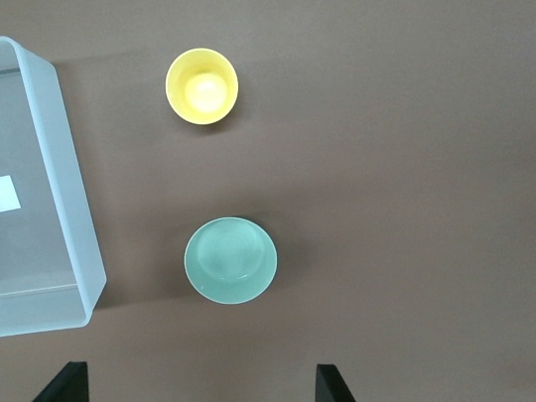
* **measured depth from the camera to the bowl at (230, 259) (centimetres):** 54.4
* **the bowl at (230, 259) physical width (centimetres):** 12.3
